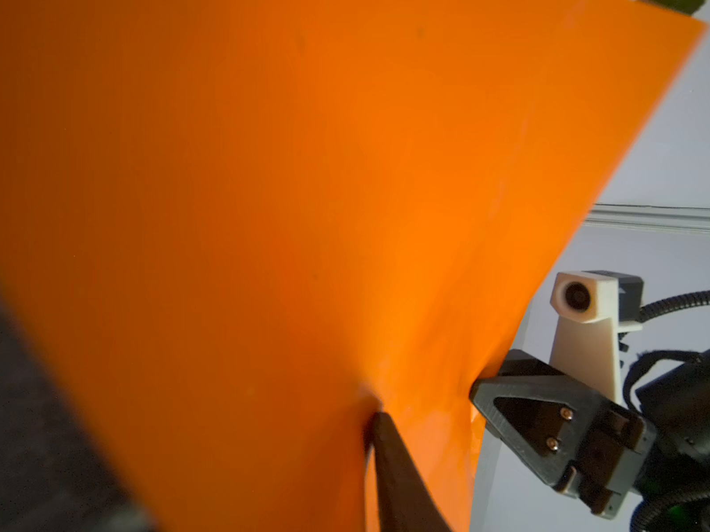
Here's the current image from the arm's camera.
<question>Can you see whether the surface at (x=537, y=400) or the surface at (x=641, y=252) is farther from the camera?</question>
<answer>The surface at (x=641, y=252).</answer>
<question>What's the camera's distance to the surface at (x=628, y=307)?</question>
<answer>23 cm.</answer>
<question>Can you tell me which is farther away, the surface at (x=643, y=223) or the surface at (x=567, y=485)?</question>
<answer>The surface at (x=643, y=223).</answer>
<question>The surface at (x=684, y=447) — depth?</question>
<answer>23 cm.</answer>
<question>Estimate depth: the surface at (x=585, y=416).</question>
<answer>21 cm.</answer>
